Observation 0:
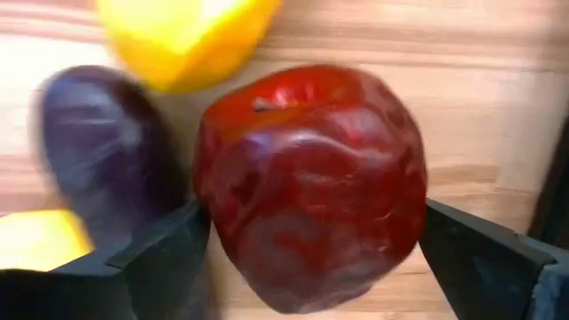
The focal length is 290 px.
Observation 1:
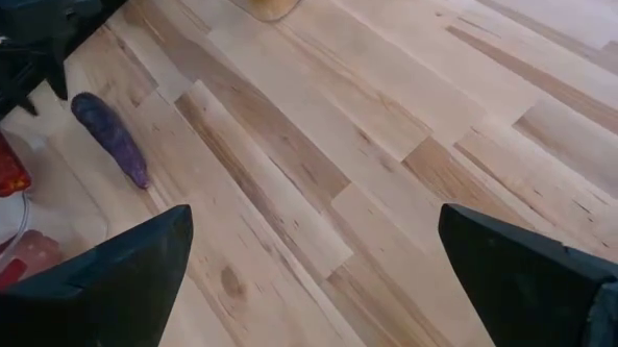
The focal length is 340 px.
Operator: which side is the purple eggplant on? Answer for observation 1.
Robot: left
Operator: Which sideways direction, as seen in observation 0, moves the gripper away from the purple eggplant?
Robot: right
